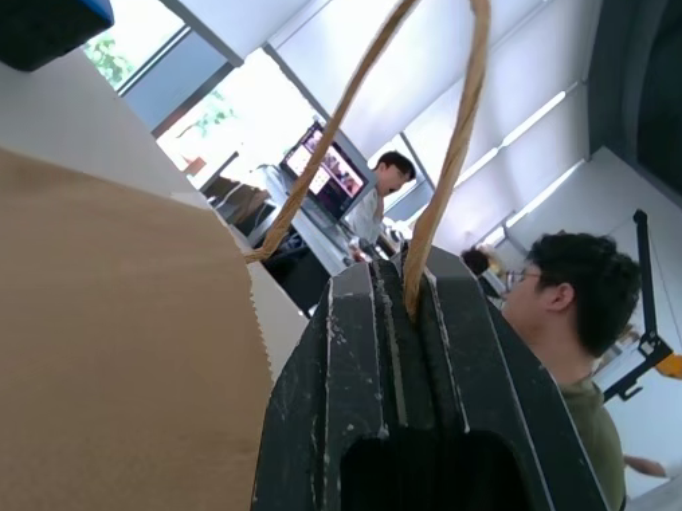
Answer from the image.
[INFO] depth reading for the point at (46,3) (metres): 0.419
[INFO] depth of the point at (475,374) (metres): 0.061
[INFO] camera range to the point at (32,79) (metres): 0.489
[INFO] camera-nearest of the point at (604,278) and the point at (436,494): point at (436,494)
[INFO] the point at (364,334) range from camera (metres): 0.067
